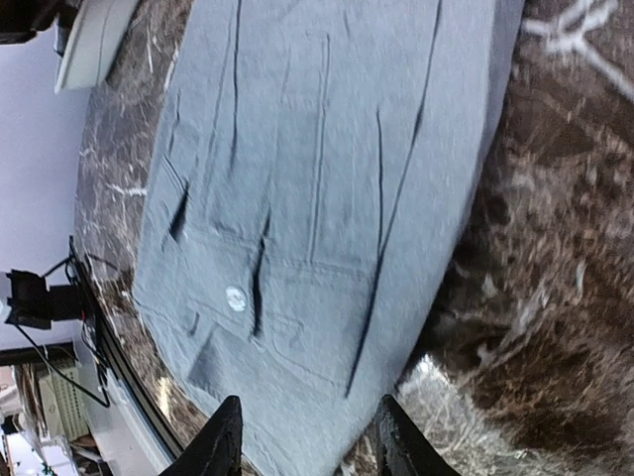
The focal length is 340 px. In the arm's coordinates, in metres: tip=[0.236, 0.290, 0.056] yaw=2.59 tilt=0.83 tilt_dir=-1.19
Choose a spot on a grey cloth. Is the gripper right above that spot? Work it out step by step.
Grey cloth: pixel (327, 129)
Spot straight below the gripper: (369, 377)
Gap right in the picture ≈ -0.019 m
Gap up in the picture ≈ 0.096 m
Picture right, in the arm's axes = (cos(yaw), sin(yaw)) = (cos(2.59), sin(2.59)) = (-0.852, 0.524)
Picture up, in the arm's axes = (-sin(yaw), cos(yaw)) = (-0.524, -0.852)
Move = gap right × picture right + gap up × picture up = -0.019 × (-0.852, 0.524) + 0.096 × (-0.524, -0.852) = (-0.034, -0.092) m
Goal = tip + move = (0.236, 0.290) + (-0.034, -0.092) = (0.202, 0.198) m
Length of the move = √((-0.034)² + (-0.092)²) = 0.098 m
Lined up (within 0.02 m)? 0.098 ≥ 0.02, so no
